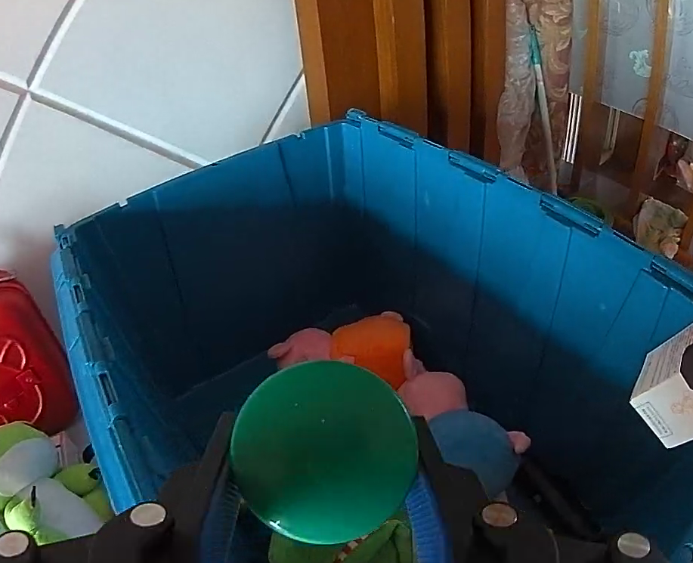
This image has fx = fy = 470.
(1) Depth reading at pixel (623, 276)?
Solution: 34 cm
(2) Tell me the distance from the viewpoint to pixel (357, 171).
Solution: 61 cm
(3) Depth check: is pixel (411, 283) in front of pixel (607, 468) from the camera's point of view? Reply YES or NO.
Solution: NO
(4) How far back from the lens is pixel (438, 63)?
Solution: 82 cm
(5) Please verify whether the lens is less than 20 cm from pixel (638, 273). Reply YES or NO.
Solution: NO
(6) Could you estimate how far pixel (294, 47) is from the camera?
Solution: 76 cm
(7) Using depth, how far is pixel (357, 171) from pixel (438, 63)?
Solution: 39 cm
